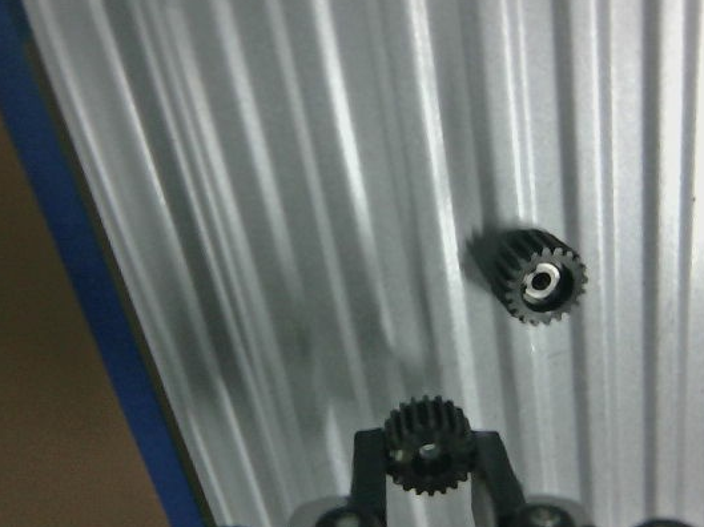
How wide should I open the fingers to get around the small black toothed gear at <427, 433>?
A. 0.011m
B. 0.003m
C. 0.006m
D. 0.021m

D

